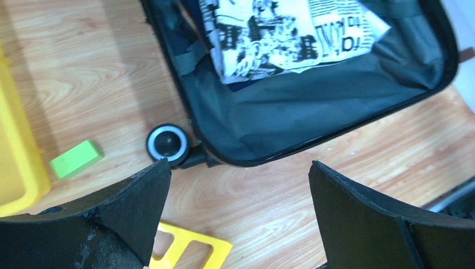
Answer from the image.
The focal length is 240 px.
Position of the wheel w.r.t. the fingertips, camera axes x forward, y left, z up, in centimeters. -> (15.3, 9.2, 1.5)
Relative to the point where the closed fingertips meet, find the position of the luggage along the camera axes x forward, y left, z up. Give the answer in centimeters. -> (20.1, -2.5, 3.7)
